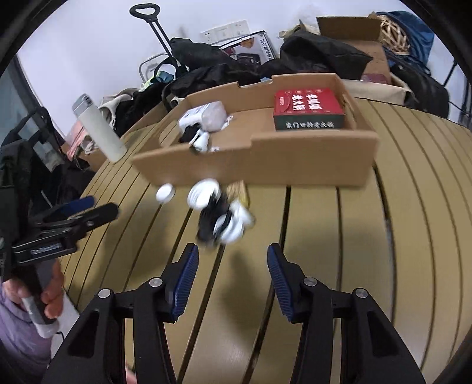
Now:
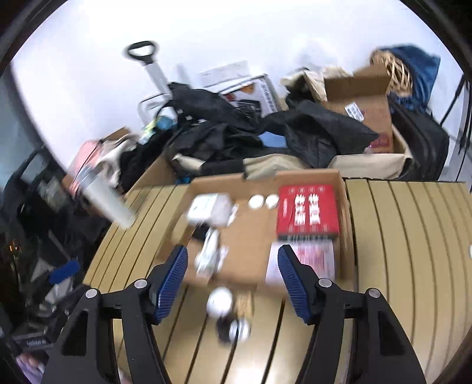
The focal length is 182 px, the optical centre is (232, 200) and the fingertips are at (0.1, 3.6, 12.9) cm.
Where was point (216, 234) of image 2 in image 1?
[208, 135]
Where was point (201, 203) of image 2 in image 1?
[193, 111]
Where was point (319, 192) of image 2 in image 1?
[317, 92]
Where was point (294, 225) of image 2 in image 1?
[293, 110]
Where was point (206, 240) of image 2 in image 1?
[195, 136]
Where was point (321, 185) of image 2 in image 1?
[319, 88]
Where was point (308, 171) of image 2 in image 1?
[304, 74]
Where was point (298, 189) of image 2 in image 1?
[295, 91]
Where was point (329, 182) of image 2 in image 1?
[328, 84]
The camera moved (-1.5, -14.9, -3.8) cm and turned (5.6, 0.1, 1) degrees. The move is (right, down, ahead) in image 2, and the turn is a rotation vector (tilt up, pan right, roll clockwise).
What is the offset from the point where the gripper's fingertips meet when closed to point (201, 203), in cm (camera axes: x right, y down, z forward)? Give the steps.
Same point in image 1: (193, 111)
Lens distortion: too large to triangulate
Estimated depth ≈ 37.7 cm
Right of the camera = (x − centre x) × depth ÷ focal length = (201 − 232) × 37.7 ÷ 182 = -6.4 cm
Down from the camera = (y − centre y) × depth ÷ focal length = (203 − 200) × 37.7 ÷ 182 = 0.6 cm
Offset = (right, down, depth) − fingertips = (-6.4, 0.6, 37.7) − (0.1, 3.6, 12.9) = (-6.5, -3.0, 24.8) cm
Is that point where the fingertips would close? no
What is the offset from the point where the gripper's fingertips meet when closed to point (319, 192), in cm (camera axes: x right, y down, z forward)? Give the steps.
Same point in image 1: (317, 92)
Lens distortion: too large to triangulate
Estimated depth ≈ 30.5 cm
Right of the camera ≈ 15.7 cm
Down from the camera ≈ -1.4 cm
Offset = (right, down, depth) − fingertips = (15.7, -1.4, 30.5) − (0.1, 3.6, 12.9) = (15.6, -5.0, 17.6) cm
Is that point where the fingertips would close? no
